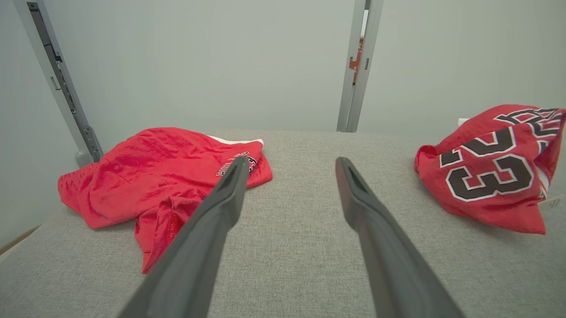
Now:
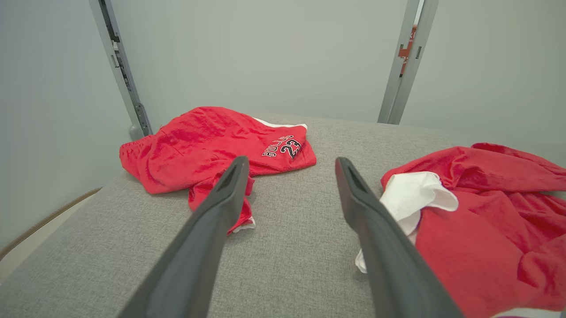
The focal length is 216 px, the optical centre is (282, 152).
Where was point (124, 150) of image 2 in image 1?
[62, 182]
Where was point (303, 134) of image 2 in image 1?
[259, 149]
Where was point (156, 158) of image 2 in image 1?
[98, 188]
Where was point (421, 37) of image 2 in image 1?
[368, 48]
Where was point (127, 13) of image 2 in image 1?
[69, 31]
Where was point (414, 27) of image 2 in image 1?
[361, 38]
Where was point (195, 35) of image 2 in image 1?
[146, 52]
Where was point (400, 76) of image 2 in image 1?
[353, 84]
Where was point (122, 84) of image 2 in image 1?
[64, 107]
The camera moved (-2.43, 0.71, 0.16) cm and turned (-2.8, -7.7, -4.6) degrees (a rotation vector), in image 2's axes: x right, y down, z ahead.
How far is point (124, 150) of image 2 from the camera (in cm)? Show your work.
Match in image 1: (62, 182)
Lens distortion: too large to triangulate
Estimated depth ≈ 32.2 cm
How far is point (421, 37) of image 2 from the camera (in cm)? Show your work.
Match in image 1: (368, 48)
Lens distortion: small
Corrected for the turn = (368, 48) rotated by (2.8, 7.7, 4.6) degrees = (416, 36)
Parallax in x = 416 − 421 = -5 px, too small to triangulate
Estimated depth ≈ 60.8 cm
